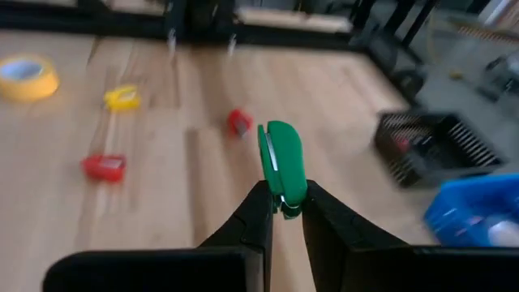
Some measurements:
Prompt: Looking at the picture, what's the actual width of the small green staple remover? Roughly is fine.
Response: approx. 16 millimetres

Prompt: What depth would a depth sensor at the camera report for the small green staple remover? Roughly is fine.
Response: approx. 107 millimetres

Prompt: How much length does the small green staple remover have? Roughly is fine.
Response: approx. 40 millimetres

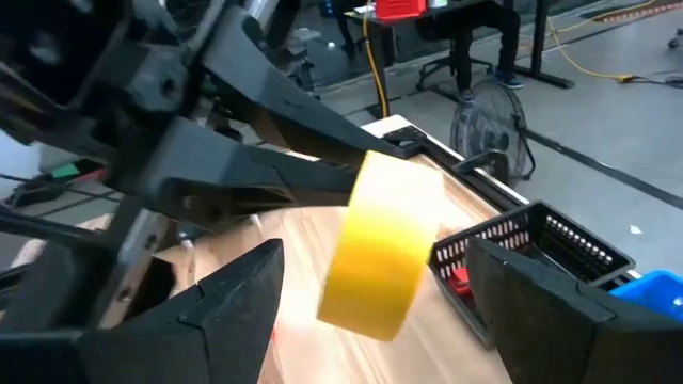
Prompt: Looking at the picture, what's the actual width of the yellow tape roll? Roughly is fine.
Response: approx. 24 millimetres

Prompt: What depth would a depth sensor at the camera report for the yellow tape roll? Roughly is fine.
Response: approx. 93 millimetres

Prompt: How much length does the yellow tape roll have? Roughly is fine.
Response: approx. 54 millimetres

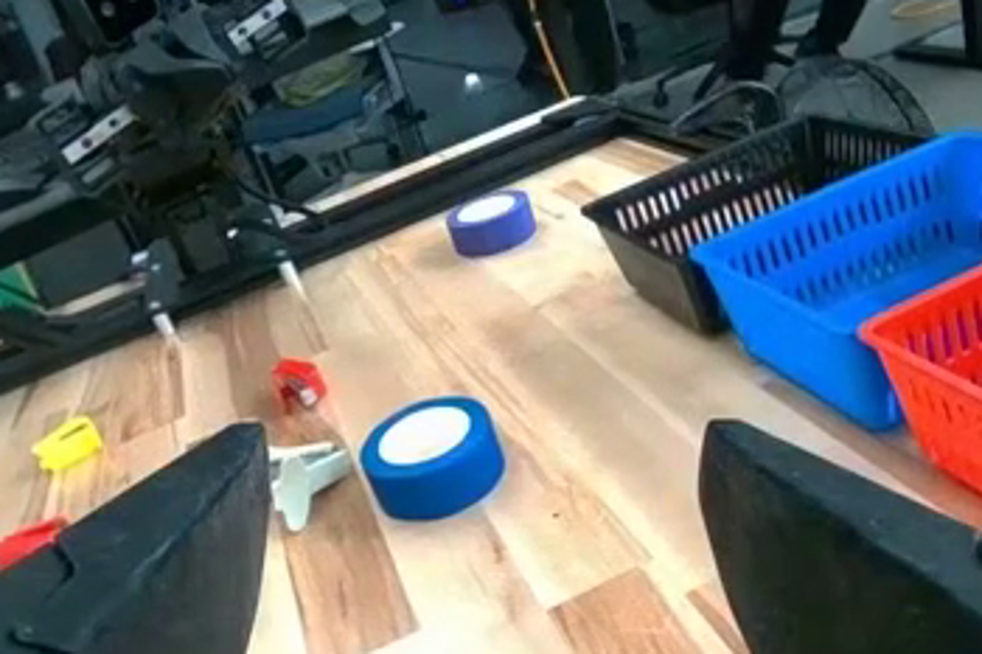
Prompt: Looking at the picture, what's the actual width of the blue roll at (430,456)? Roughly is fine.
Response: approx. 59 millimetres

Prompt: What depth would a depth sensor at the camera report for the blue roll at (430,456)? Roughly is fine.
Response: approx. 394 millimetres

